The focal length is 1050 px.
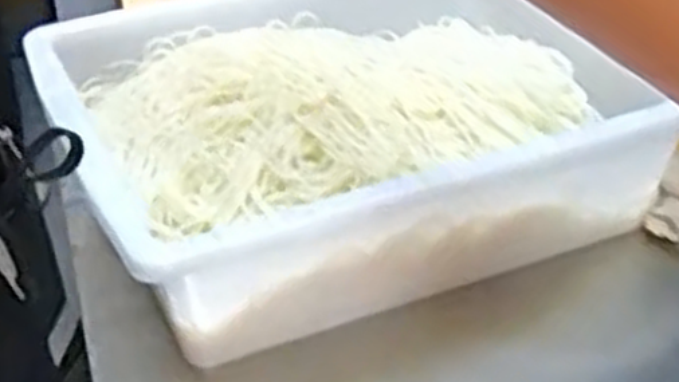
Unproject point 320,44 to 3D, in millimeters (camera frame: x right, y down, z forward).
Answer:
(-15, -113, 818)

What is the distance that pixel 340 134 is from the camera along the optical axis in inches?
29.31

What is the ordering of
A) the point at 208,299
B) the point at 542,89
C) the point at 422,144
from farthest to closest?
the point at 542,89, the point at 422,144, the point at 208,299

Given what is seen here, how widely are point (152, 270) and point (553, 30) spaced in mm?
464

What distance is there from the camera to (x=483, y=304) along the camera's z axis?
2.472 feet

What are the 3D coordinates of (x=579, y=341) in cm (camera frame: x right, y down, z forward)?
(16.3, 10.3, 72.6)

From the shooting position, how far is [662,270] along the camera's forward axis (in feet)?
2.581

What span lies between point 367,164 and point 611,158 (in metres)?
0.174

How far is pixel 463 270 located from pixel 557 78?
0.669 feet

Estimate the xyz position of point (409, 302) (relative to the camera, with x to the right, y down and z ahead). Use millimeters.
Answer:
(50, 79, 749)

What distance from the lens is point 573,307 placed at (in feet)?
2.480

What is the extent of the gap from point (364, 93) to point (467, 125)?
0.079 m

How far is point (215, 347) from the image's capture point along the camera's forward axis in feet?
2.278

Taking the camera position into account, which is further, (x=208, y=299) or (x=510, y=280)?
(x=510, y=280)

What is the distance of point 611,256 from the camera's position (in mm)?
793

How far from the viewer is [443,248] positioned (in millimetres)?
732

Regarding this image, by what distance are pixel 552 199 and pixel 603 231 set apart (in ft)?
0.216

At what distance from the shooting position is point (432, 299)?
754mm

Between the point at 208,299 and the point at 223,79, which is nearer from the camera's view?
the point at 208,299

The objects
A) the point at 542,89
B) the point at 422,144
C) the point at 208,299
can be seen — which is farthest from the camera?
the point at 542,89

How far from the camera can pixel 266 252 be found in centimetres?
64.9

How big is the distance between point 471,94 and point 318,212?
196 mm

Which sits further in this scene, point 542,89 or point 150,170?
point 542,89
